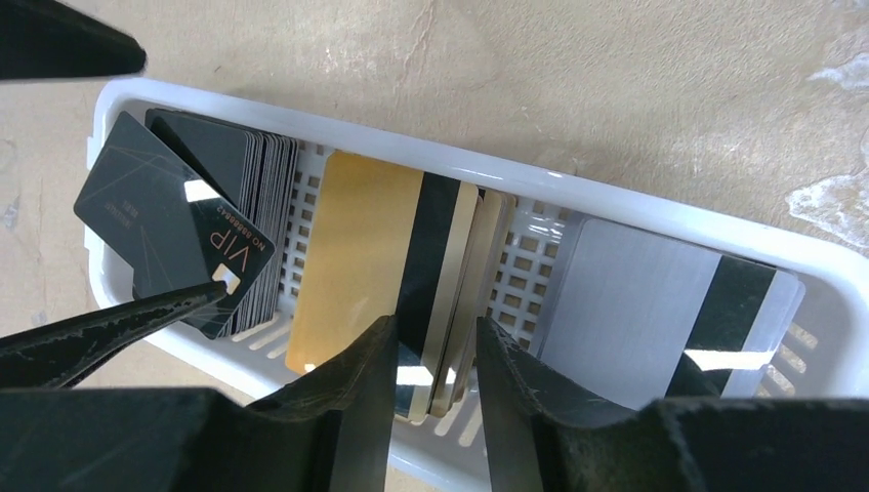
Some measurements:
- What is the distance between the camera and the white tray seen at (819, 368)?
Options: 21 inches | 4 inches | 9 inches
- 4 inches
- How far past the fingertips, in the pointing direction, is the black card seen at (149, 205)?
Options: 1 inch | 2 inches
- 2 inches
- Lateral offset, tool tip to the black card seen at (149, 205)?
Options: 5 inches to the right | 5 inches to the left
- 5 inches to the left
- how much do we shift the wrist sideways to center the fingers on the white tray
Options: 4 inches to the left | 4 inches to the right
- 4 inches to the right
